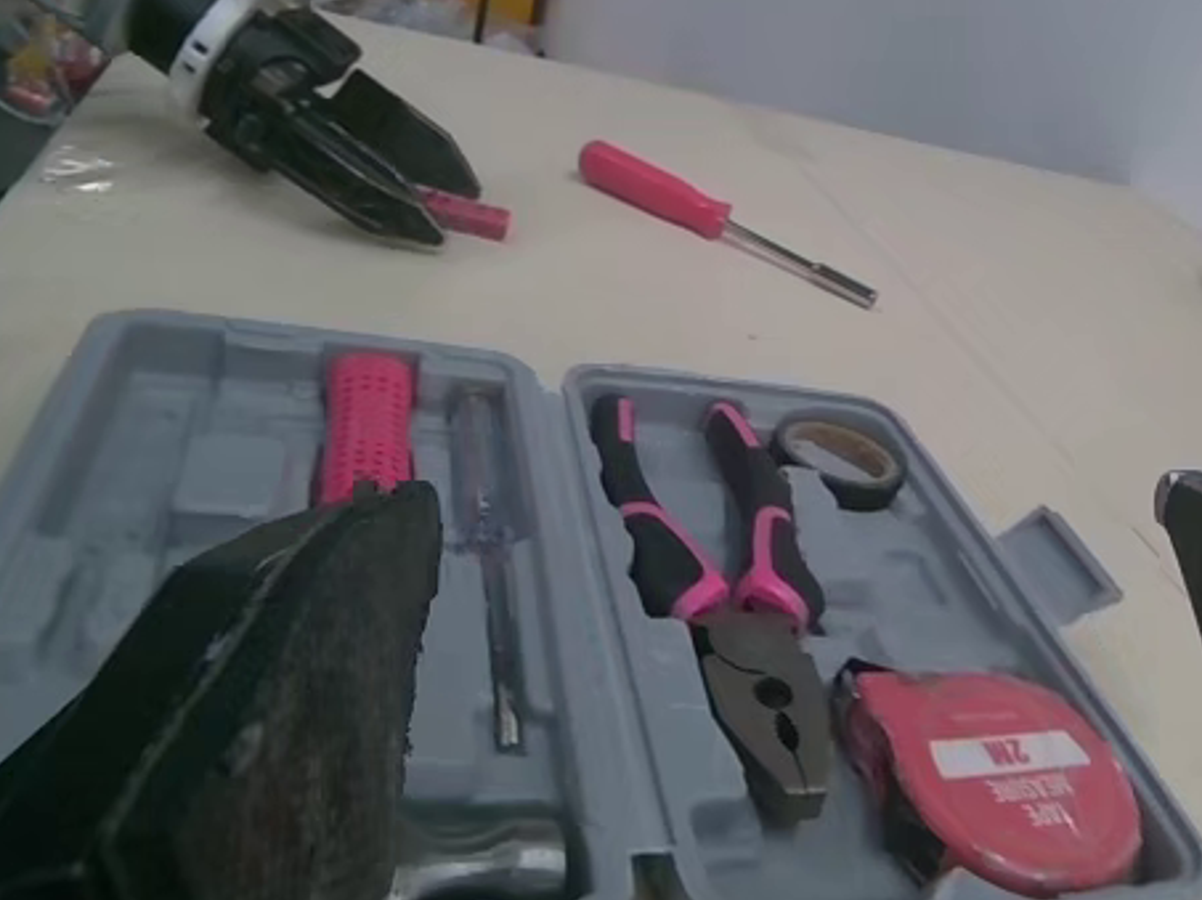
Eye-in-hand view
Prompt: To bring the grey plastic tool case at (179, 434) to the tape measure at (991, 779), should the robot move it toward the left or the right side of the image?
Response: Right.

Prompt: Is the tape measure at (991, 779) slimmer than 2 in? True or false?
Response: False.

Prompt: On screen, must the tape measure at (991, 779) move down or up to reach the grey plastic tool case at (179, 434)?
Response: Up.

